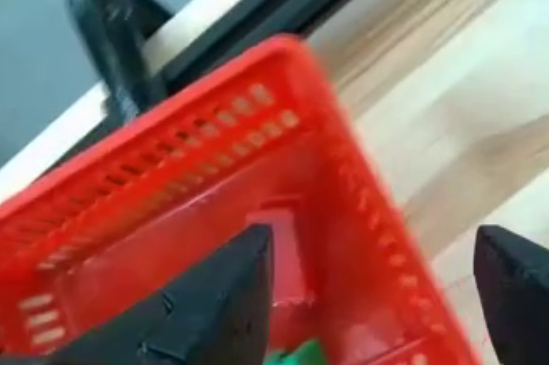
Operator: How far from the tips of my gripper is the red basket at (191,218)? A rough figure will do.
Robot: Close to 5 inches.
